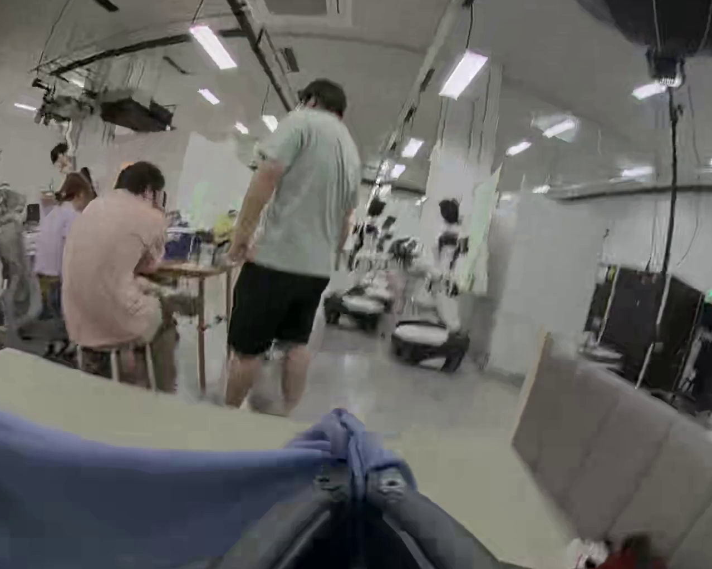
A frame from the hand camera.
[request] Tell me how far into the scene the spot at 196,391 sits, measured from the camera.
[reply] 178.5cm
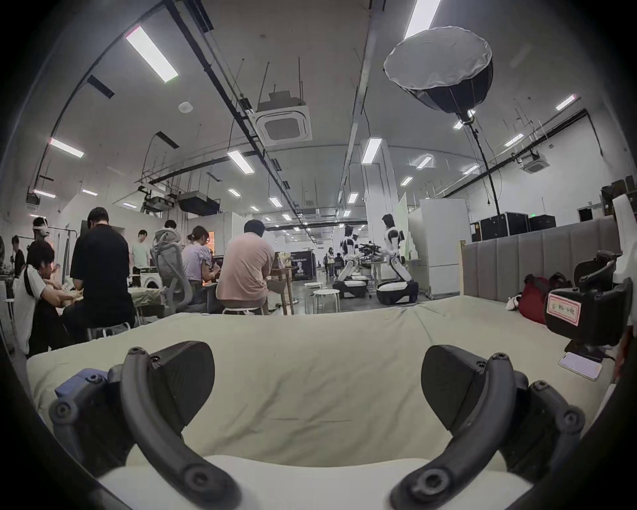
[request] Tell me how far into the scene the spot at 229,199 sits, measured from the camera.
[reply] 734.9cm
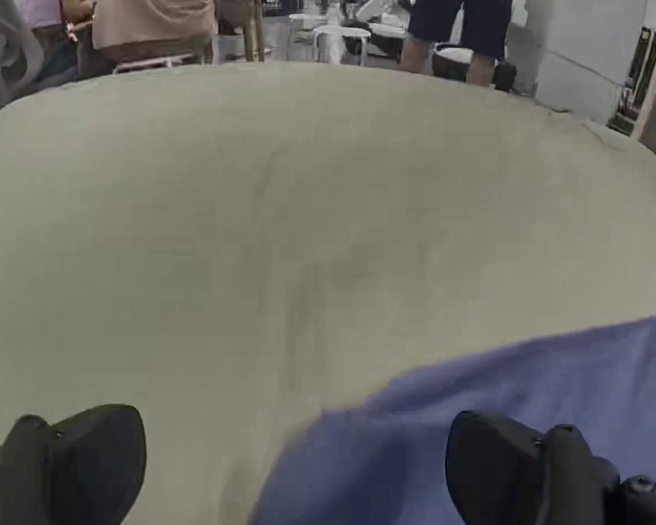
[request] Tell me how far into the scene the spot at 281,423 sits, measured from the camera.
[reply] 14.1cm
